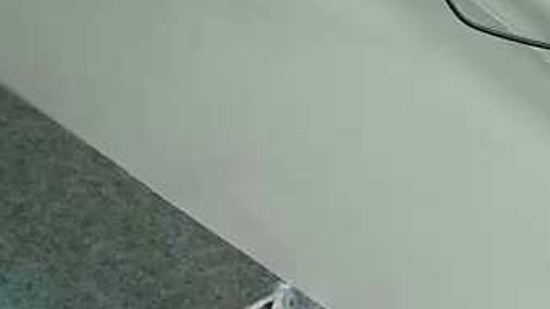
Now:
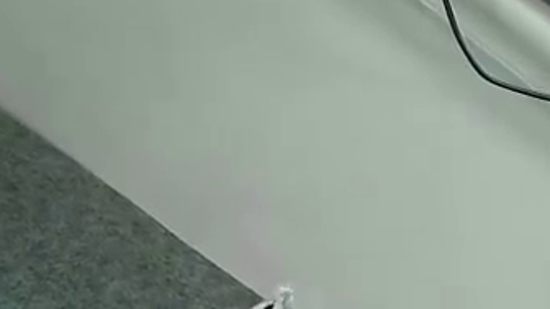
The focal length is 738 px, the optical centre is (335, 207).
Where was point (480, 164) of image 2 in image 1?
[465, 115]
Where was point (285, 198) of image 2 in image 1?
[269, 155]
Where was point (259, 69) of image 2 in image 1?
[237, 22]
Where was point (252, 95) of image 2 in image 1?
[232, 49]
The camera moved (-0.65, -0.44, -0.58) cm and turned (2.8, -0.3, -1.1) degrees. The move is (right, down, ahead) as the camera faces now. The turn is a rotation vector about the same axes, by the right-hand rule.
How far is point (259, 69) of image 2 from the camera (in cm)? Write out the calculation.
In image 1: (237, 22)
Lens distortion: small
With the camera's turn undone = (237, 22) rotated by (-2.8, 0.3, 1.1) degrees = (245, 58)
Disparity in x = 245 − 259 = -14 px
Pixels from centre = 245 − 335 = -90 px
Depth = (focal length × move right − pixels from centre × move ahead) / disparity = (738 × (-0.65) − (-90) × (-0.58)) / (-14) = (-479.7 − 52.2) / (-14) = -531.9 / (-14) = 38.0 cm
